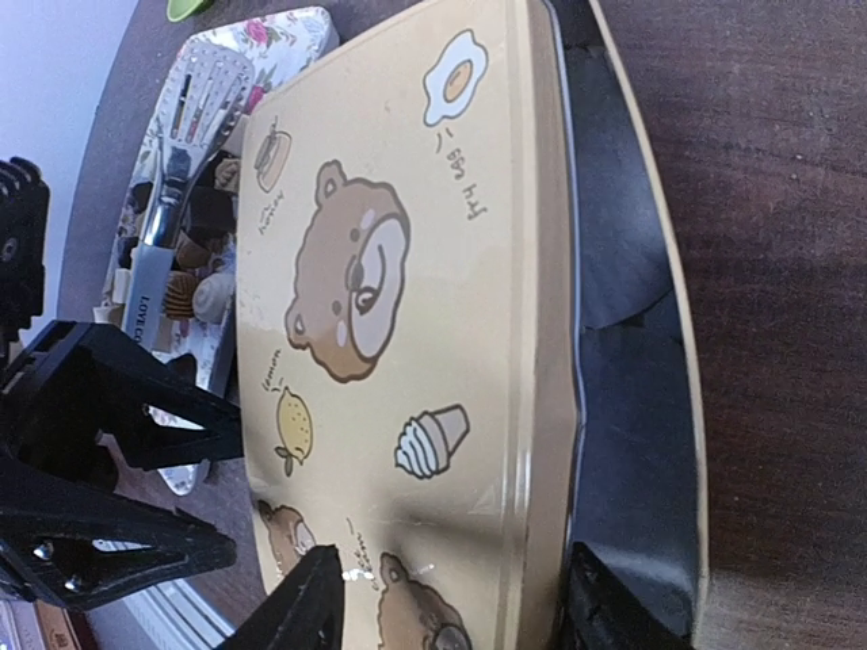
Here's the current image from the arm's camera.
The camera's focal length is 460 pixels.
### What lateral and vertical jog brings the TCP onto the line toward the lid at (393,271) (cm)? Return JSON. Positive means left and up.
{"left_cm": 1.2, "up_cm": 5.8}

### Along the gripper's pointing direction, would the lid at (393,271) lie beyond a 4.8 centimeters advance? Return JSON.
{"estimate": false}

